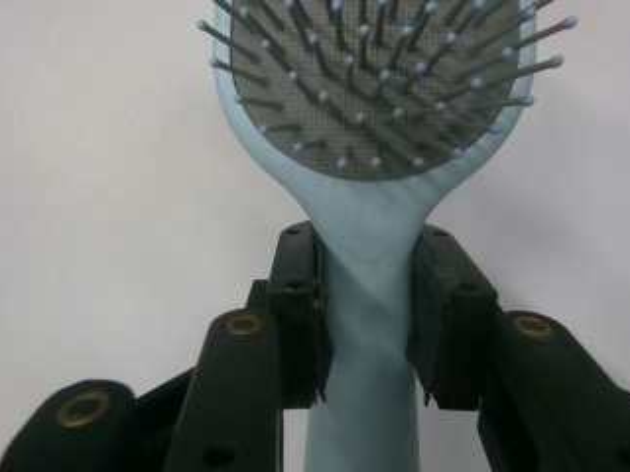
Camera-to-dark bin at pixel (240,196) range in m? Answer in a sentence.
I don't see any dark bin in this image.

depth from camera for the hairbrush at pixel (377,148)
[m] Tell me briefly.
Around 0.083 m.

